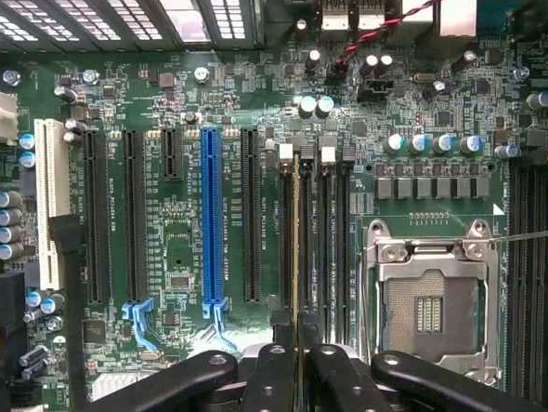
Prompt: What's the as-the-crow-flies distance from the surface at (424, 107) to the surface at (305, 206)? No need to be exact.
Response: 8 centimetres.

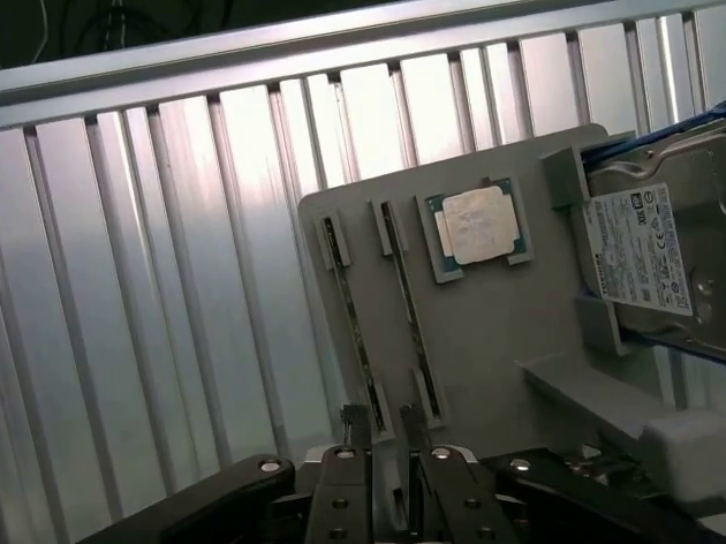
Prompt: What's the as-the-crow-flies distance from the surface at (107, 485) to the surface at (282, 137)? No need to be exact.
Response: 26 centimetres.

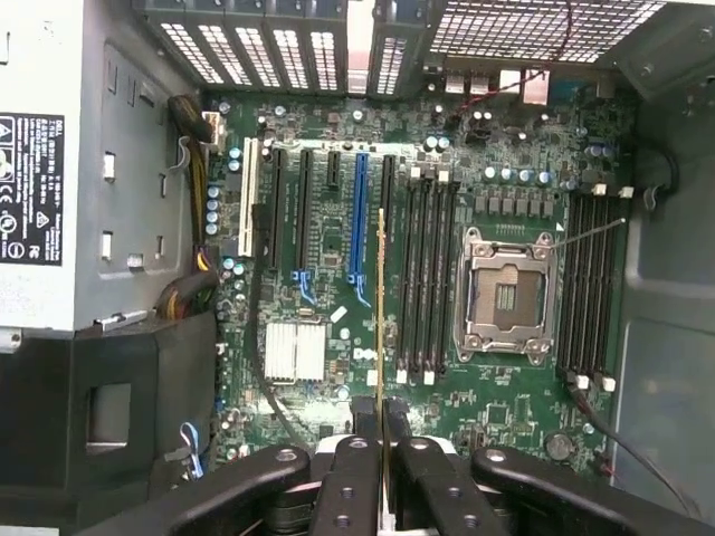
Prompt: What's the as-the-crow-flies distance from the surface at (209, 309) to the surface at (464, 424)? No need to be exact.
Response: 21 centimetres.

